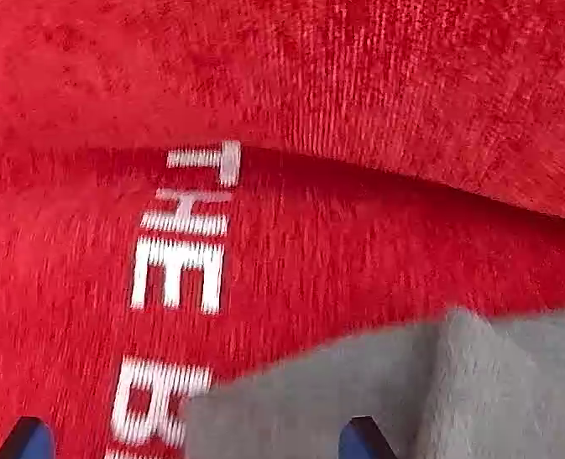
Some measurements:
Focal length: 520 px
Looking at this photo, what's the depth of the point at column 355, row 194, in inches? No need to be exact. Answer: 8 in.
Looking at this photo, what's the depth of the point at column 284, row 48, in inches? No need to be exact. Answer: 6 in.
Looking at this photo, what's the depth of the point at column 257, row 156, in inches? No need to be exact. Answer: 9 in.
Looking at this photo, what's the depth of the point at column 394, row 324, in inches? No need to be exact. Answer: 7 in.
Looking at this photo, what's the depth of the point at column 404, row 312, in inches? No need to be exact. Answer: 7 in.
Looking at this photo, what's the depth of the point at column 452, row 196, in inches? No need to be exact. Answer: 8 in.
